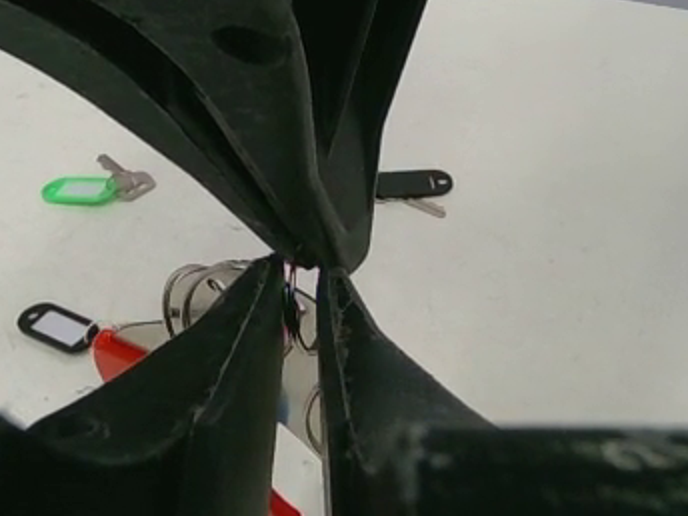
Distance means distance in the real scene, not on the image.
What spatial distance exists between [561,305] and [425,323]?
6.8 centimetres

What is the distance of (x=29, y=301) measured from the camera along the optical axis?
418 millimetres

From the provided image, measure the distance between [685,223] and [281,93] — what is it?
1.245 ft

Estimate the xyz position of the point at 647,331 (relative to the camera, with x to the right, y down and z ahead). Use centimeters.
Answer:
(14.4, 3.4, 38.1)

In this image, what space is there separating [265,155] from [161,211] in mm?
357

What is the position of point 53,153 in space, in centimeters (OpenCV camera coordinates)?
(-19.1, -6.9, 50.6)

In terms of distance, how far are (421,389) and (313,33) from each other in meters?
0.058

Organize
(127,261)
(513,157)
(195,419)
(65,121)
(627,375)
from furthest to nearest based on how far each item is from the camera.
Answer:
(65,121) → (513,157) → (127,261) → (627,375) → (195,419)

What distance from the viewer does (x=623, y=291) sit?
1.307 feet

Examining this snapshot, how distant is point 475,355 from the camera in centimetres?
37.8

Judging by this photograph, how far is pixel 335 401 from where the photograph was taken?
0.087 m

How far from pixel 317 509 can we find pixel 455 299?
127 mm

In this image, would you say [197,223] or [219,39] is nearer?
[219,39]

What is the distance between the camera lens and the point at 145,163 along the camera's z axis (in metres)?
0.491

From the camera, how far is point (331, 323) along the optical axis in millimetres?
111

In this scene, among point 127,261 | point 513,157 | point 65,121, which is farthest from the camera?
point 65,121

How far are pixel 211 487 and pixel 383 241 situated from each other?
1.180 ft

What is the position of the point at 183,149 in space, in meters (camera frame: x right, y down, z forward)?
(-0.025, -0.017, 0.122)

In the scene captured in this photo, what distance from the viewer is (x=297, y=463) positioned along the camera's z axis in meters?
0.344

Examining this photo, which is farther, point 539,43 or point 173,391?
point 539,43

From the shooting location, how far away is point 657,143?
474 mm

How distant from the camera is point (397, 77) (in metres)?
0.145

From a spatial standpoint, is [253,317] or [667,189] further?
[667,189]
